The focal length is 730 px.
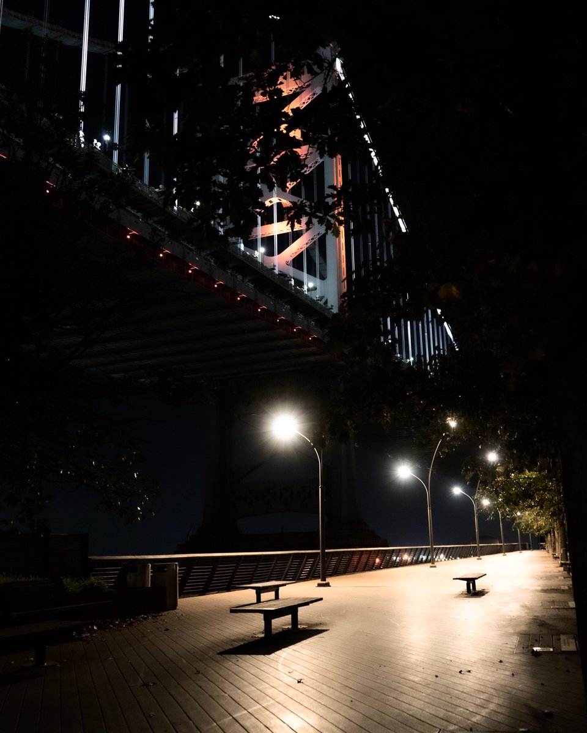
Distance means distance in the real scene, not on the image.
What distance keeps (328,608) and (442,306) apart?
956cm

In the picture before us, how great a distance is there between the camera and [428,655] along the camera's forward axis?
27.9 feet

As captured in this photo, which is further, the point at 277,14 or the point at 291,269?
the point at 291,269

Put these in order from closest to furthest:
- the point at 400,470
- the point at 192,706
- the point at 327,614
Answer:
1. the point at 192,706
2. the point at 327,614
3. the point at 400,470

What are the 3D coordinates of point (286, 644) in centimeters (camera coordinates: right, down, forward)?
(-9, 360, 944)

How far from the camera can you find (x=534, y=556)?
5144 cm

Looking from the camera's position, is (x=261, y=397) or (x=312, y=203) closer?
(x=312, y=203)

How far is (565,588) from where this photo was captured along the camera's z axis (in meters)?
19.0

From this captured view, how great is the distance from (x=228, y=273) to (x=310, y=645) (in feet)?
105

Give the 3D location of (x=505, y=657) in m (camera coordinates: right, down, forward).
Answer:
(2.39, 3.29, 8.24)

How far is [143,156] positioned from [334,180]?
175ft

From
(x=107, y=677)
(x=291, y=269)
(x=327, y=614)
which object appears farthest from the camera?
(x=291, y=269)

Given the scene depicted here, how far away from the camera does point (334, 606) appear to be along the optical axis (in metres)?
14.8

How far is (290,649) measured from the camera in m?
9.01

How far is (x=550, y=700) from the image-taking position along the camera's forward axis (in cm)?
615

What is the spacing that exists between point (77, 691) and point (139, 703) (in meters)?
0.82

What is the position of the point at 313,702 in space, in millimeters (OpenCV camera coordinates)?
(170, 2876, 6242)

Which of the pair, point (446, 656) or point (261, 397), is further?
point (261, 397)

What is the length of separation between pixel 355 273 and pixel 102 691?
16.8ft

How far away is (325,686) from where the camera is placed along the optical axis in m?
6.86

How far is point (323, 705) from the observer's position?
614 centimetres

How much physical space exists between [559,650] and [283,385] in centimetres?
4961

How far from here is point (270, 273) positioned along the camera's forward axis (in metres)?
49.0
